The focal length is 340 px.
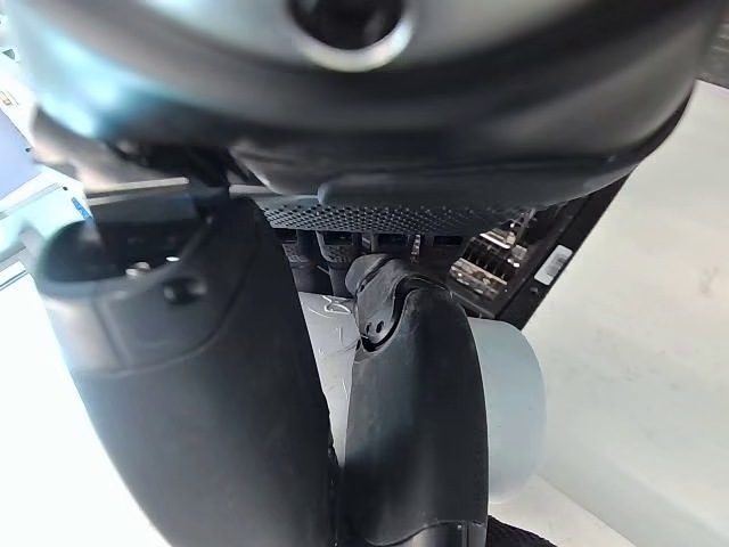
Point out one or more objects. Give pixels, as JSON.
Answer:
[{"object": "pale cup", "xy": [507, 398]}]

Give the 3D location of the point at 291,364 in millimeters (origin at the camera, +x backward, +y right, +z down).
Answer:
(-69, -15, 16)

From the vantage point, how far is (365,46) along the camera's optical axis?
4.5 cm

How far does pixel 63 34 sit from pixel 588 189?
83 millimetres

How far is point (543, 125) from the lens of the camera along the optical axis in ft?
0.176

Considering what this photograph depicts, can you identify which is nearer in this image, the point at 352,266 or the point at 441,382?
the point at 441,382

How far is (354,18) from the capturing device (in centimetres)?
4.2

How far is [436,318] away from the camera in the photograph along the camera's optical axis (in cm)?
8.1

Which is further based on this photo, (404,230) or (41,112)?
(404,230)

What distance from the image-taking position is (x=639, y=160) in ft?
0.203

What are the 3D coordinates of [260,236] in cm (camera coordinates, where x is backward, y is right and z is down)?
(-6.3, -1.9, -0.9)

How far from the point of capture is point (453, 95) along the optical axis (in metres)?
0.051

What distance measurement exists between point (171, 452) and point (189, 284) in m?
0.030

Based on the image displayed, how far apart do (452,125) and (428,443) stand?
0.060 metres

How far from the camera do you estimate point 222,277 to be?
2.19 inches

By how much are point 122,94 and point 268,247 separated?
0.098ft

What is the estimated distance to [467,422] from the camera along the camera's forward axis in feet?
0.238
